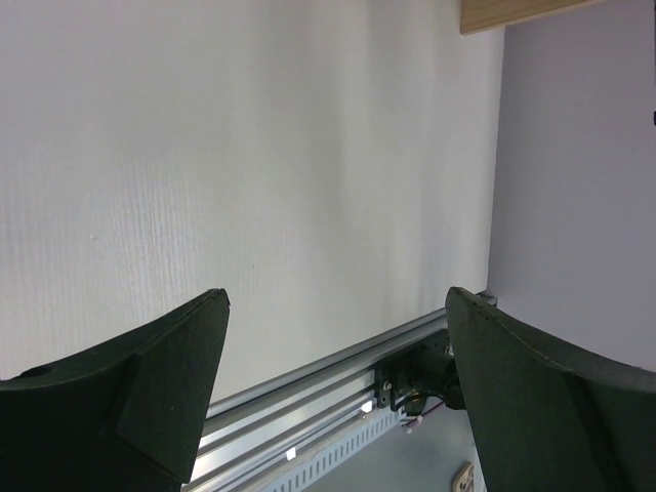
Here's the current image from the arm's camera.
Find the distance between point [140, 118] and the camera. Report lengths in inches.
Approximately 11.8 in
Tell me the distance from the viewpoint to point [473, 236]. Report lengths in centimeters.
Approximately 73.6 cm
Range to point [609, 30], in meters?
Approximately 0.656 m
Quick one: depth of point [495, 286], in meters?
Approximately 0.848 m
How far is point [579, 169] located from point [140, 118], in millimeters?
Approximately 720 mm
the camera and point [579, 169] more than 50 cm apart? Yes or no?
Yes
